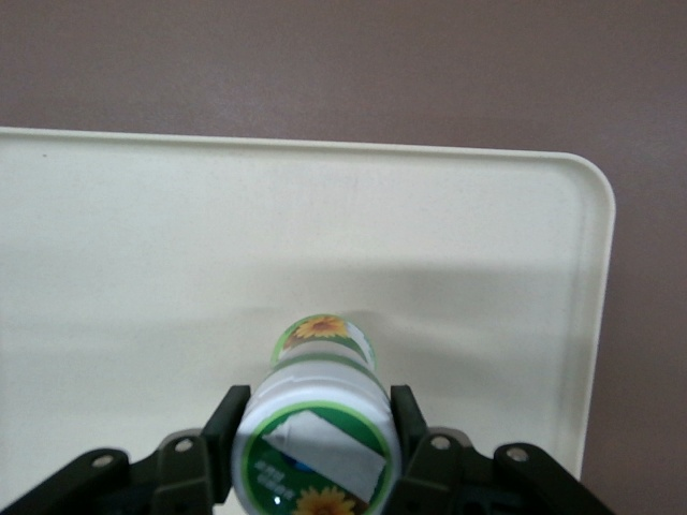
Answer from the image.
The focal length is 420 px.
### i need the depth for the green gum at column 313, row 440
The green gum at column 313, row 440 is at a depth of 123 millimetres.

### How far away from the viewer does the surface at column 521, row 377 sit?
The photo places the surface at column 521, row 377 at a depth of 258 millimetres.

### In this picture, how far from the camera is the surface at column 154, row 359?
The photo places the surface at column 154, row 359 at a depth of 253 millimetres.

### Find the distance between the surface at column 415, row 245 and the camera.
The surface at column 415, row 245 is at a depth of 246 millimetres.

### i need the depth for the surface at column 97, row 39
The z-distance from the camera to the surface at column 97, row 39 is 229 millimetres.

